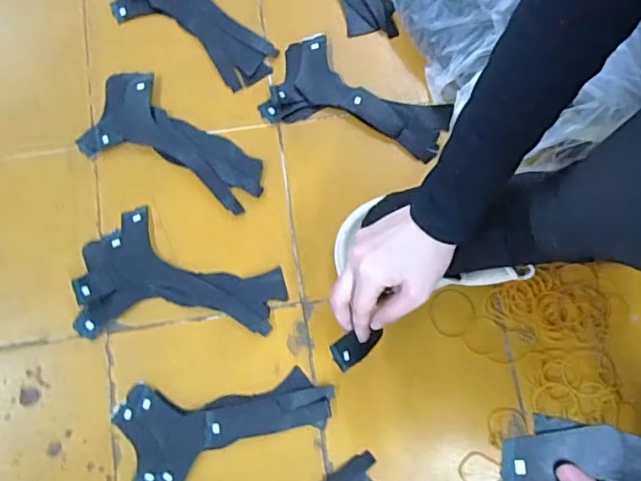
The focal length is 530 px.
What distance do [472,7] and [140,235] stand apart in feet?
1.35

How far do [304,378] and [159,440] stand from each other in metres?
0.15

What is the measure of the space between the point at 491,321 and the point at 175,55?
44.9cm

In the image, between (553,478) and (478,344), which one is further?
(478,344)

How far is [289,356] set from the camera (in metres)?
0.53

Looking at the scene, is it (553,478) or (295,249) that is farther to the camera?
(295,249)

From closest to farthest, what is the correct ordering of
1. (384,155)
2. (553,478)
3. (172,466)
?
(553,478) → (172,466) → (384,155)

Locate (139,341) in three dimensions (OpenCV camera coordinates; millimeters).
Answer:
(-181, 101, 526)

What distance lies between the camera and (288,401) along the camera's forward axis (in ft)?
1.70

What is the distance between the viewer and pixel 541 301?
54.5 cm

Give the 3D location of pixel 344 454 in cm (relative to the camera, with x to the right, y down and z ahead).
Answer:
(2.3, 20.8, 51.2)

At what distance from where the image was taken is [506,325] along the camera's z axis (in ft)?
1.78

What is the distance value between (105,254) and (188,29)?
0.27 metres

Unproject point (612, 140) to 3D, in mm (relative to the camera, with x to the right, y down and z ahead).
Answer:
(181, -62, 327)

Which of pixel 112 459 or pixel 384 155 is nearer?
pixel 112 459

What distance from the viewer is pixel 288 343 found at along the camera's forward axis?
53.4 cm

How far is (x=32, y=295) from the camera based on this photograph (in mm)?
534

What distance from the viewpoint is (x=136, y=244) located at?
545mm

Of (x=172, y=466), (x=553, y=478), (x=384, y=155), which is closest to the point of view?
(x=553, y=478)

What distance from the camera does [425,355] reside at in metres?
0.53

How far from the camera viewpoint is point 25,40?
1.947 feet

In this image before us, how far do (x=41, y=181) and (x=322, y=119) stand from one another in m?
0.31

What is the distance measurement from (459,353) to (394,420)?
94mm
